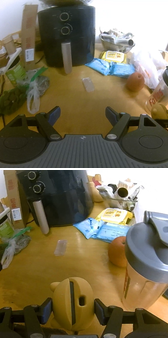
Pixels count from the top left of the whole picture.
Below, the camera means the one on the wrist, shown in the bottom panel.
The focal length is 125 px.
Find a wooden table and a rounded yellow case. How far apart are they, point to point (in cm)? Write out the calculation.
Wooden table: at (25, 288), depth ≈ 34.2 cm
Rounded yellow case: at (65, 296), depth ≈ 12.2 cm
Difference in the image plane ≈ 13.4 cm
Depth difference = 34.2 - 12.2 = 22.0 cm
Distance = √(difference in the image plane² + depth difference²) = √(13.4² + 22.0²) = 25.8 cm
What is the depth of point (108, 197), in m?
0.380
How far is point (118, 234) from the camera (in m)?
0.338
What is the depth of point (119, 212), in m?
0.385
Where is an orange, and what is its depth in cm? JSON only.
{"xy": [117, 251], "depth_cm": 28.0}
